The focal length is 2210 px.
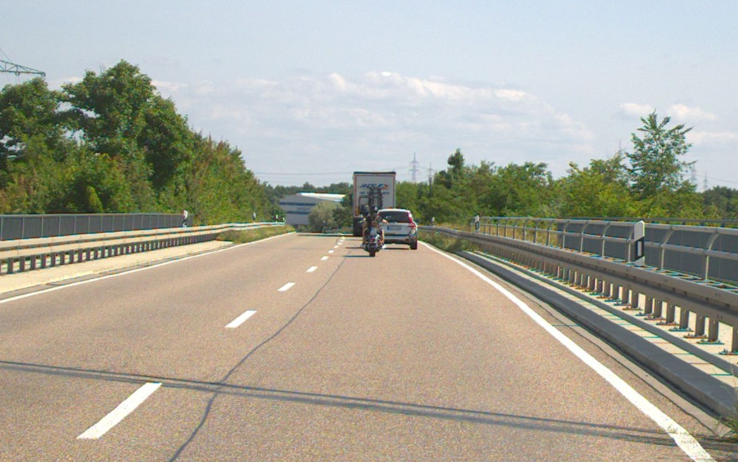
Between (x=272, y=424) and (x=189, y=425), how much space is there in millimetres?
583

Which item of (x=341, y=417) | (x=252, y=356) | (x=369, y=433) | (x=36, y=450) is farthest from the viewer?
(x=252, y=356)

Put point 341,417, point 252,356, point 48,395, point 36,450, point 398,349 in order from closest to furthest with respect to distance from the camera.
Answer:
point 36,450 → point 341,417 → point 48,395 → point 252,356 → point 398,349

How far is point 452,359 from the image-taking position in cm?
2209

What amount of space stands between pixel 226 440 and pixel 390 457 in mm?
1453

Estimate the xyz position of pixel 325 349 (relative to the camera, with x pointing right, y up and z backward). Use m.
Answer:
(-0.46, -1.25, -23.47)

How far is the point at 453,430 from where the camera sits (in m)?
15.3

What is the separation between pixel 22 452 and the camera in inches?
547

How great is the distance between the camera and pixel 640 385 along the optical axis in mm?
19130

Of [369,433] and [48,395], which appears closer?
[369,433]

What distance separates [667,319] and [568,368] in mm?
7716

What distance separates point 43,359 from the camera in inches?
846

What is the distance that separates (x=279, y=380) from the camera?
754 inches

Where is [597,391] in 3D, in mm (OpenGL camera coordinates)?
(1901, -1328, -18332)

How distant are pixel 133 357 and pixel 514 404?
5.78 metres

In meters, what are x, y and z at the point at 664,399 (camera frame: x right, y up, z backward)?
(2.41, -1.35, -17.88)

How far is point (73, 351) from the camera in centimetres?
2273

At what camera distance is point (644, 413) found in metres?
16.5

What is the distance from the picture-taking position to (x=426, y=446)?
47.0 feet

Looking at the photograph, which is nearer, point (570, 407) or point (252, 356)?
point (570, 407)

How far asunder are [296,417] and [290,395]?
1.68m

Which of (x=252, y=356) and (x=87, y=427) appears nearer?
(x=87, y=427)

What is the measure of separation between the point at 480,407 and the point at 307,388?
207cm
